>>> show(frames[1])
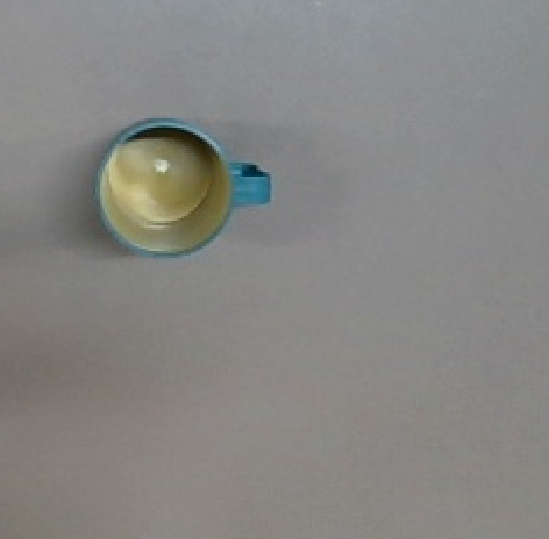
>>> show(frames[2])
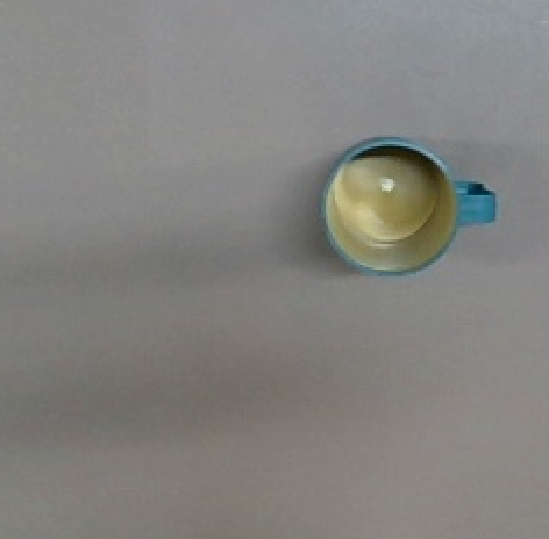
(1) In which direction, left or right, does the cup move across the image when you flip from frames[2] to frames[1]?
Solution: Left
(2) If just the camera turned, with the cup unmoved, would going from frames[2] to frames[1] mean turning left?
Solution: No
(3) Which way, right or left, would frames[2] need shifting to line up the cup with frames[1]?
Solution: Left
